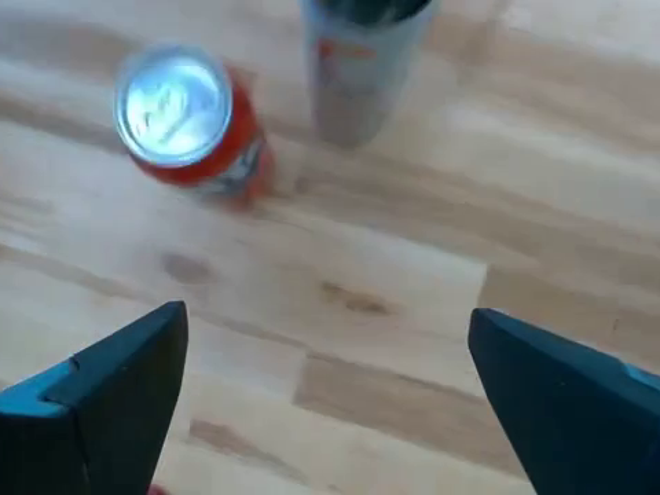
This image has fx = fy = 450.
Please report the distance between the lens and the red can at (186, 116).
A. 12.7 centimetres
B. 19.4 centimetres
-> B
How much distance lies between the spot at pixel (160, 136) and the red can at (186, 116), point to point?
-> 1.5 centimetres.
Looking at this photo, is the slim silver can at (365, 62) or the spot at pixel (575, 208) farther from where the picture was taken?
A. the slim silver can at (365, 62)
B. the spot at pixel (575, 208)
-> B
